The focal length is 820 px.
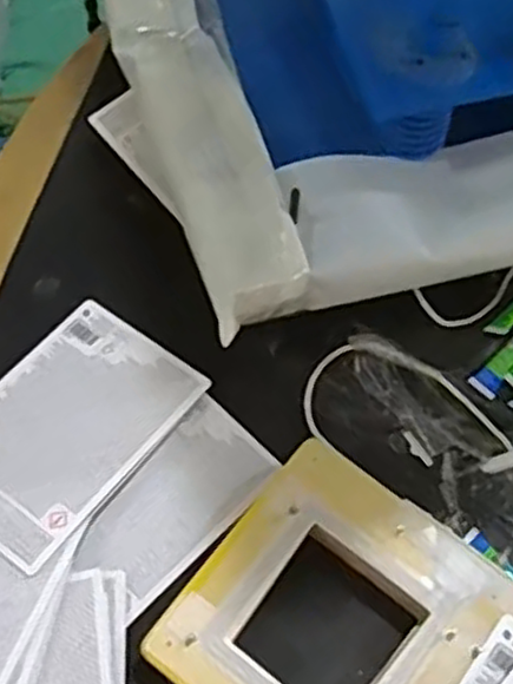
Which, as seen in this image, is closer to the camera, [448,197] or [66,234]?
[448,197]

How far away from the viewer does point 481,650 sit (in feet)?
1.530

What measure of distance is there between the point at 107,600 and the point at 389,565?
172mm

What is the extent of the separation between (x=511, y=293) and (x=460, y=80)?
174mm

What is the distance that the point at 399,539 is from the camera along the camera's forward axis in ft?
1.631

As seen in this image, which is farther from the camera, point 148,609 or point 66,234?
point 66,234

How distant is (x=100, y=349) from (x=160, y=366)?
0.043 metres

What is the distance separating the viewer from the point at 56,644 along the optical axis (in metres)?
0.474

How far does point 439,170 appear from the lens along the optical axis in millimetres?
546

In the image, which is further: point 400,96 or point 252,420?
point 252,420

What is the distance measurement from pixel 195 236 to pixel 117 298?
0.299 ft

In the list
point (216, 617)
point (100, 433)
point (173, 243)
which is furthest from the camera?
point (173, 243)

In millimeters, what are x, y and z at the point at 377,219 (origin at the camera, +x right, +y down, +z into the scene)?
(78, -78, 531)

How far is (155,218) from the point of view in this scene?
24.64 inches

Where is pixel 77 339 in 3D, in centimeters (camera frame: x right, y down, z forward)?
(-12.4, -0.1, 58.1)

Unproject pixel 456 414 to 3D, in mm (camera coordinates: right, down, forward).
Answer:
(139, 51, 564)

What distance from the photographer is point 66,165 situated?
641 mm

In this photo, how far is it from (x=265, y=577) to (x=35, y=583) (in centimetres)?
13.7

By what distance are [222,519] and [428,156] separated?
27.4cm

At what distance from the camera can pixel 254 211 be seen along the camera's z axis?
530 mm

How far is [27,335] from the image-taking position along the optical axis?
58.4cm

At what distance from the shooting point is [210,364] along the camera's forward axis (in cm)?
57.2

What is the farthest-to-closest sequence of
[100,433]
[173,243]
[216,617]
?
1. [173,243]
2. [100,433]
3. [216,617]
